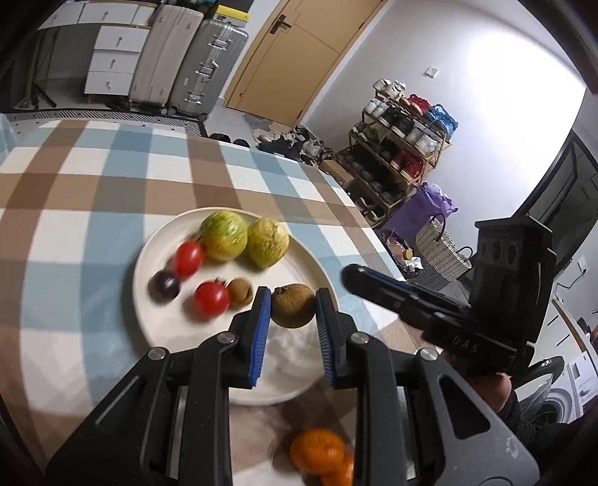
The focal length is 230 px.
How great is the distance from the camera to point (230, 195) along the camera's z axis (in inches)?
15.20

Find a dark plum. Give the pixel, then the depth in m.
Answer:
[163, 286], 0.191 m

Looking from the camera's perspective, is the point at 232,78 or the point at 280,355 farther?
the point at 232,78

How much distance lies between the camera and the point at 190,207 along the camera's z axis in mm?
317

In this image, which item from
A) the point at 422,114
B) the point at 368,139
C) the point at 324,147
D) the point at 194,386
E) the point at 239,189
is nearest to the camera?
the point at 194,386

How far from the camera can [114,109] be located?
47.25 inches

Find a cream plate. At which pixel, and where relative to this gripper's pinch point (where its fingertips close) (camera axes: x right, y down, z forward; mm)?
[157, 239], offset (-147, -29, 89)

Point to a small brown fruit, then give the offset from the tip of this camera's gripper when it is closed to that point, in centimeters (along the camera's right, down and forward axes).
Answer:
(292, 305), offset (0.0, 1.2, 1.5)

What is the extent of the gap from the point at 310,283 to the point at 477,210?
6.497ft

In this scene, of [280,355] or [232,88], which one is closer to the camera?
[280,355]

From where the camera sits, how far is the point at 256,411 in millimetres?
175

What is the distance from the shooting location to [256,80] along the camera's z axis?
6.965 feet

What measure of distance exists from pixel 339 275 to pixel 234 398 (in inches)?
11.07

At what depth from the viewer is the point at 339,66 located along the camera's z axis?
7.683 ft

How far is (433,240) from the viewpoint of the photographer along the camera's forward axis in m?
1.184

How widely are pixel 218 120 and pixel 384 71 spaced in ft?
6.323

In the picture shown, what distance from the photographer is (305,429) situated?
0.180m

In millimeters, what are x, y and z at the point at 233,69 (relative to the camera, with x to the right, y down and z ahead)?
(-618, -1722, 1893)

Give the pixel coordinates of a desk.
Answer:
(75, 187)

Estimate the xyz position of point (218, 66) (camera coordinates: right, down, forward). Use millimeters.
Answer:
(-565, -1277, 1345)

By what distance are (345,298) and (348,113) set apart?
2645 millimetres
